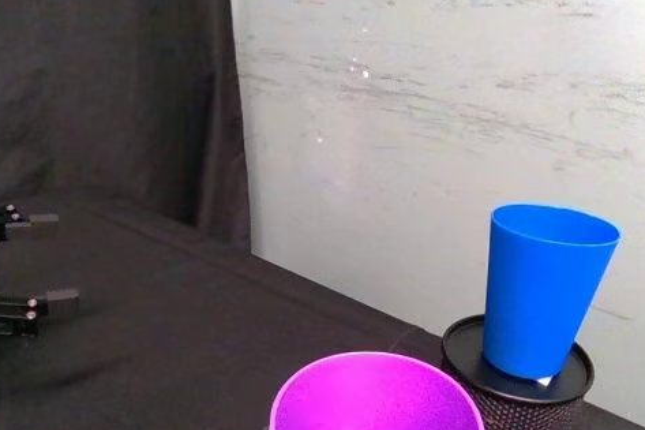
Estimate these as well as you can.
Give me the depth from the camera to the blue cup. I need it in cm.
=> 24.7
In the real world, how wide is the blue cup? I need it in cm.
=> 5.0
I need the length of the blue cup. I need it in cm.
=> 9.5
